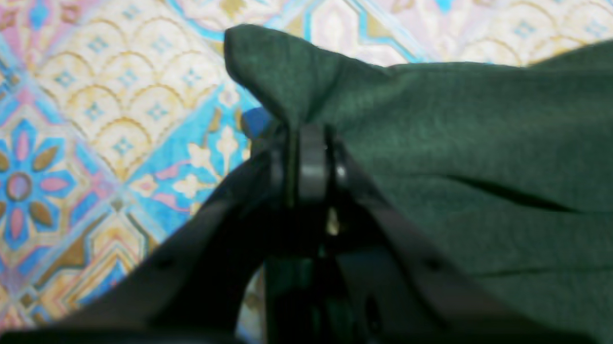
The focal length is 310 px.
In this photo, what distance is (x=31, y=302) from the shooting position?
0.611 ft

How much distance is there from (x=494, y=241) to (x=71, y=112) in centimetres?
25.1

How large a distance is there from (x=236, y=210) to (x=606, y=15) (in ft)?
0.730

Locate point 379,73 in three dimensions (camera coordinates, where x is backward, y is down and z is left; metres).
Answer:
(-0.157, -0.050, -0.037)

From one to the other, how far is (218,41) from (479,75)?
146mm

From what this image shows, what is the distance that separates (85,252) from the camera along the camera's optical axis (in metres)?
0.184

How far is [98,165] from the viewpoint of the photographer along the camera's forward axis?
7.32 inches

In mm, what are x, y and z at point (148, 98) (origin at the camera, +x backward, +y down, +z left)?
(-185, -44, 95)

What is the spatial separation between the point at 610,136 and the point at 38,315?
1.072ft

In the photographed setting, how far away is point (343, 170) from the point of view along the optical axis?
9.5cm

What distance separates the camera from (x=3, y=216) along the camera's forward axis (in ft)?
0.626

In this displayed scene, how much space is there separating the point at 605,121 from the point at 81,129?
0.936 feet

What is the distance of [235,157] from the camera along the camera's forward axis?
7.00 inches

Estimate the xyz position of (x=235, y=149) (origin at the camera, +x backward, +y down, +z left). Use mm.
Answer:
(-178, -13, 41)

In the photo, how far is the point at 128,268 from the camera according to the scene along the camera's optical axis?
0.180 m

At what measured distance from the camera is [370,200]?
0.084 m

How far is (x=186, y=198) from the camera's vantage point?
17.9cm

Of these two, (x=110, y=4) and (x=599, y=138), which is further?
(x=110, y=4)

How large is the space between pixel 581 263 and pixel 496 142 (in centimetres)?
7.4
